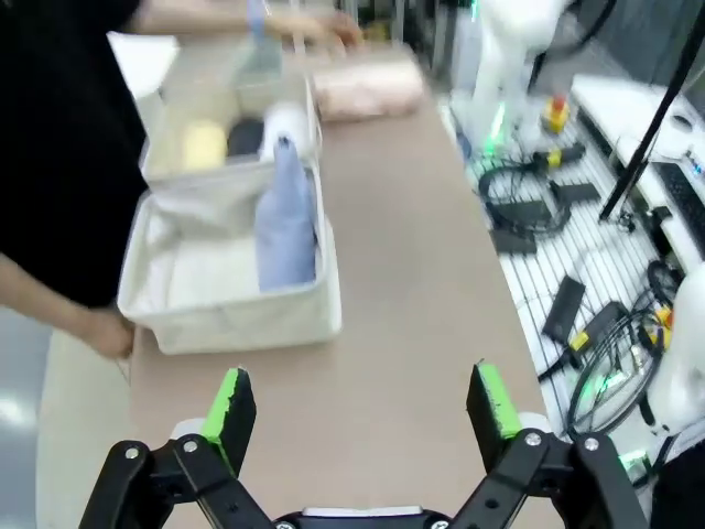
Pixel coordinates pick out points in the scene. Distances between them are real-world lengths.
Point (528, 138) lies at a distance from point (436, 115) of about 0.319 metres.
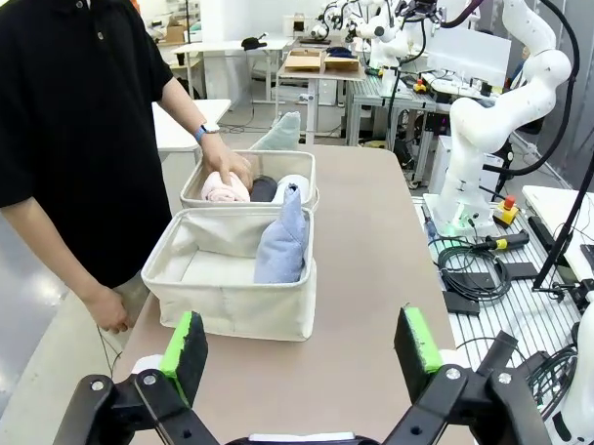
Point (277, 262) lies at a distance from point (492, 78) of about 2.610 metres.
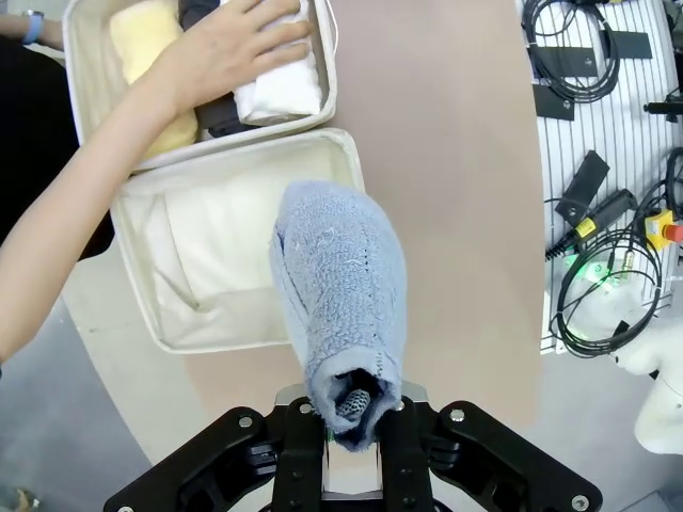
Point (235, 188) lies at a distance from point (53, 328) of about 1.752 metres.
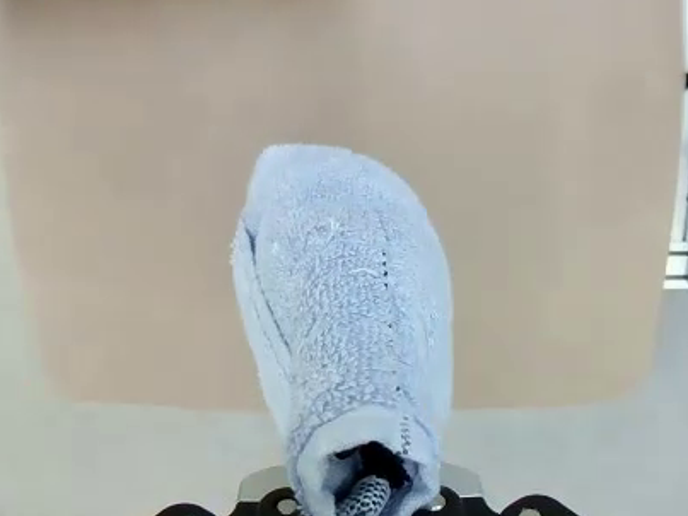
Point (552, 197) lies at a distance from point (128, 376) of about 0.417 metres.
